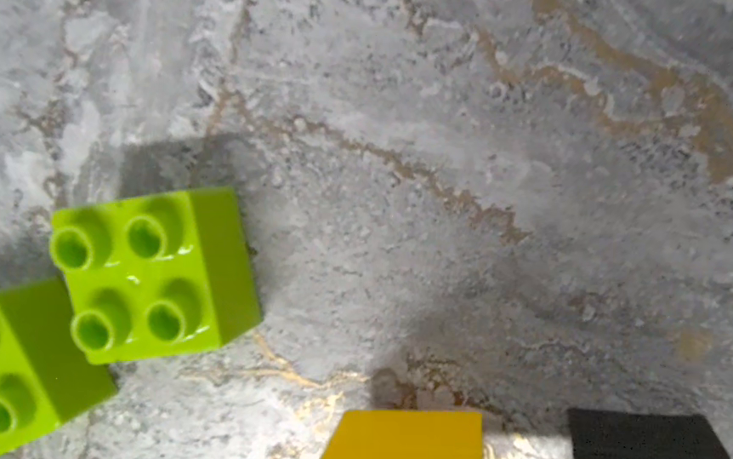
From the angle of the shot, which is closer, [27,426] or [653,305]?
[653,305]

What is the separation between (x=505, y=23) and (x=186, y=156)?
0.075 meters

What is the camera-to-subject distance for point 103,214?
0.411ft

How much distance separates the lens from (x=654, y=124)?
0.360 feet

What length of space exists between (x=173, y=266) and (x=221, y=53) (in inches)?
1.74

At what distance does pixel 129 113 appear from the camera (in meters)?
0.143

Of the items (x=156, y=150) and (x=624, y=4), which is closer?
(x=624, y=4)

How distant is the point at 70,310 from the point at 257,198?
0.166ft

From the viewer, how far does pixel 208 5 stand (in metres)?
0.135

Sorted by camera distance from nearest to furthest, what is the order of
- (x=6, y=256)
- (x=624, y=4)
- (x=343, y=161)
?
(x=624, y=4), (x=343, y=161), (x=6, y=256)

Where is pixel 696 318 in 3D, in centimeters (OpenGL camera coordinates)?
(7.1, -1.7, -11.1)

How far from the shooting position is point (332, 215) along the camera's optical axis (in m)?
0.132

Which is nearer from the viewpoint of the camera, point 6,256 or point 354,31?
point 354,31

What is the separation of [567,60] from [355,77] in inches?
1.75

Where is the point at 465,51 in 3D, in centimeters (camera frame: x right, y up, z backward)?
(2.1, 3.4, -12.0)

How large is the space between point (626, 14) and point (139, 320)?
0.113 meters

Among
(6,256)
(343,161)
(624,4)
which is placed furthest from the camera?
(6,256)

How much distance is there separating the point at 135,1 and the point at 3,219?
5.8 cm

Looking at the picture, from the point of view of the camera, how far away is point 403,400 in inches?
5.20

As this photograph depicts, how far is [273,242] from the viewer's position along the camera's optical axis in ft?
0.450

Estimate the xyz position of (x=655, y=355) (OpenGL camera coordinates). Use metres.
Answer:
(0.063, -0.026, -0.114)

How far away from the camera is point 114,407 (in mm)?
155

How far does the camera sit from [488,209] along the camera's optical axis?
12.2 centimetres
